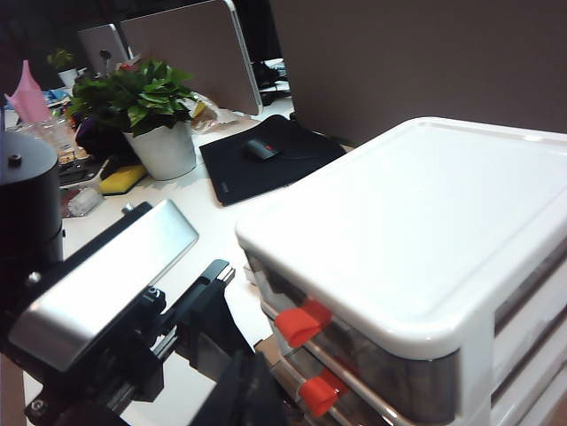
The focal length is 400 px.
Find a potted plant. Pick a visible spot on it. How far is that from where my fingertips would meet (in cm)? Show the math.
Where the fingertips would meet: at (250, 368), depth ~ 9.6 cm
Potted plant: at (136, 101), depth ~ 84.8 cm
Forward = object depth - fingertip depth = 84.8 - 9.6 = 75.2 cm
Right of the fingertips ~ -30.9 cm
Down from the fingertips ~ -26.8 cm
Straight-line distance = sqrt(forward**2 + right**2 + down**2) = sqrt(75.2**2 + (-30.9)**2 + (-26.8)**2) = 85.6 cm
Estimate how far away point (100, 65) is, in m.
2.412
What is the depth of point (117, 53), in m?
2.201
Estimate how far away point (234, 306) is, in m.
0.535
